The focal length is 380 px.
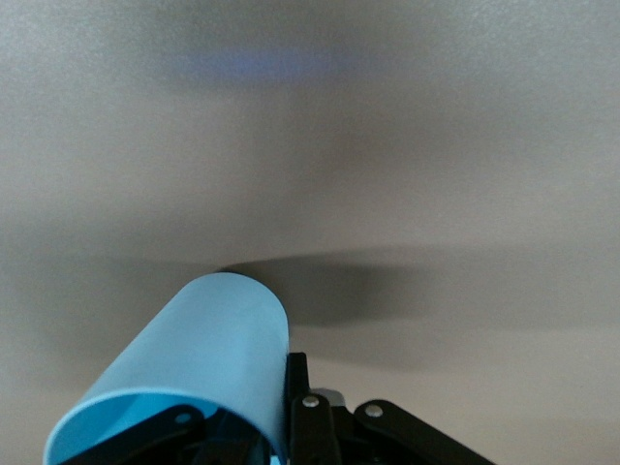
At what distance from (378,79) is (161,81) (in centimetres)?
8.0

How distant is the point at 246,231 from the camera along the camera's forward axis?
168 mm

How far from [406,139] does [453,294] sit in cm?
7.6

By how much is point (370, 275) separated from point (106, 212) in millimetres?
126

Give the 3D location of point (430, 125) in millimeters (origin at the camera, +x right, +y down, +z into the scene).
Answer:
(42, -39, 133)

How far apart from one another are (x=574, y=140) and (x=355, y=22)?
0.086 meters

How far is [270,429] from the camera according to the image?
11.2 centimetres

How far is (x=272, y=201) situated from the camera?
159 mm

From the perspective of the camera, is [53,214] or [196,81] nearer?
[196,81]

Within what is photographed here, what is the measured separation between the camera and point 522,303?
16.7 centimetres

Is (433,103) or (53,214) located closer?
(433,103)

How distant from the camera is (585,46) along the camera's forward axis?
114mm

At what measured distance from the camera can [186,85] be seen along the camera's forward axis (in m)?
0.139

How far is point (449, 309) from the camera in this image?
0.175 metres

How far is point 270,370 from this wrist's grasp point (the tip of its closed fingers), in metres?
0.028

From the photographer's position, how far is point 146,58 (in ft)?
0.444

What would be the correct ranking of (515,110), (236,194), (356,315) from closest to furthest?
(515,110) < (236,194) < (356,315)

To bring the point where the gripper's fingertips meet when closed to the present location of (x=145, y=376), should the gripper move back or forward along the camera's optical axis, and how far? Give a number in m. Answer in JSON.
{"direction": "back", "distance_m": 0.051}

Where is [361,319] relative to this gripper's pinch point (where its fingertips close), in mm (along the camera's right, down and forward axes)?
(35, -18, 22)

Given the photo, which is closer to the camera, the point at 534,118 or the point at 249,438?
the point at 249,438

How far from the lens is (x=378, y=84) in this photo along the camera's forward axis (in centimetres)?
12.9

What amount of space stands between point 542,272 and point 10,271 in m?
0.264

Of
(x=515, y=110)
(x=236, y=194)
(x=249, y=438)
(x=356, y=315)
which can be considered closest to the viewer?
(x=249, y=438)

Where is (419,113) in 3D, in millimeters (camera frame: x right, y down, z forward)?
(38, -42, 132)

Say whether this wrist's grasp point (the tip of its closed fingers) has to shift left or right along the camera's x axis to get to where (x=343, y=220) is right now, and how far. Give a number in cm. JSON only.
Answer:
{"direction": "right", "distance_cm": 2.4}

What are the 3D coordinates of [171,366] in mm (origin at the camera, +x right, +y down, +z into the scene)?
(-44, 41, 116)

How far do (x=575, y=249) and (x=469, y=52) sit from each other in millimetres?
90
